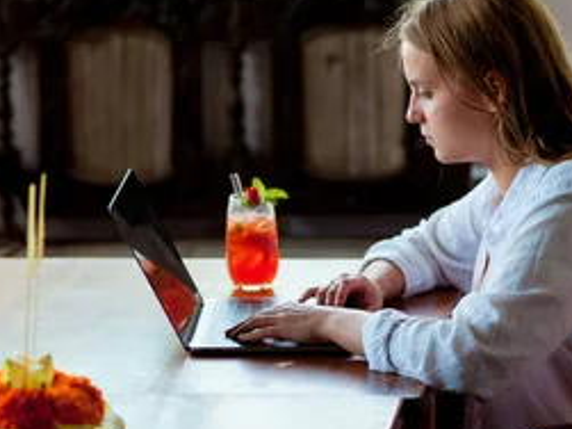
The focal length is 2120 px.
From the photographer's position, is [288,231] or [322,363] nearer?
[322,363]

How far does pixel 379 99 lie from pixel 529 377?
8.99 feet

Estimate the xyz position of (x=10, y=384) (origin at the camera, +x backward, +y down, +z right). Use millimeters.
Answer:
(-2000, 159, -258)

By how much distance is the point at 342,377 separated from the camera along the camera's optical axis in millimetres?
2576

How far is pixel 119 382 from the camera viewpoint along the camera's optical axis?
258 centimetres

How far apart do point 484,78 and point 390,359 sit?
390 millimetres

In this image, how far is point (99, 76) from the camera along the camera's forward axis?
5.42 meters

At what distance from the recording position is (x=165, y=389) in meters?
2.55

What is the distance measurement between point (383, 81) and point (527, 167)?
268cm

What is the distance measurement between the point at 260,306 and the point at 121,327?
0.65 feet

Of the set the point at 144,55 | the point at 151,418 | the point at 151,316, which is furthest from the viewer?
the point at 144,55

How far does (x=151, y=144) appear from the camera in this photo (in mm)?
5427

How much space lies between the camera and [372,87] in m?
5.37

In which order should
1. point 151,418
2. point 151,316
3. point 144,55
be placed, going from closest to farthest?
point 151,418
point 151,316
point 144,55

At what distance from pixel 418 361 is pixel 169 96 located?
2.97 metres

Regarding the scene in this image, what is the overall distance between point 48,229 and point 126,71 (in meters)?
0.46

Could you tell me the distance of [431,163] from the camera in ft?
17.5

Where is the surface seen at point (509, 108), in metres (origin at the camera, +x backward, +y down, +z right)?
(-2.70, -0.14, 0.29)

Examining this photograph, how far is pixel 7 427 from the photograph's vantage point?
1975mm

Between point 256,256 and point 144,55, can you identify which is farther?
point 144,55

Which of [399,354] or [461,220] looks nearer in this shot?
[399,354]

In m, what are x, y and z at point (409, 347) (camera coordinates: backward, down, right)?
(-2.55, 0.16, 0.15)

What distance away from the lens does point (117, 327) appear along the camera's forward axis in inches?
114
